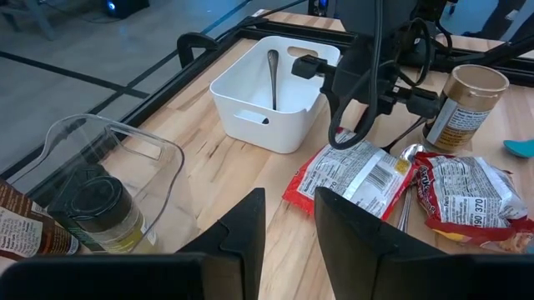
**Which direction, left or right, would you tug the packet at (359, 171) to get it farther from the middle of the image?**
Right.

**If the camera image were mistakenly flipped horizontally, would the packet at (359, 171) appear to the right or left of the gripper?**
Left.

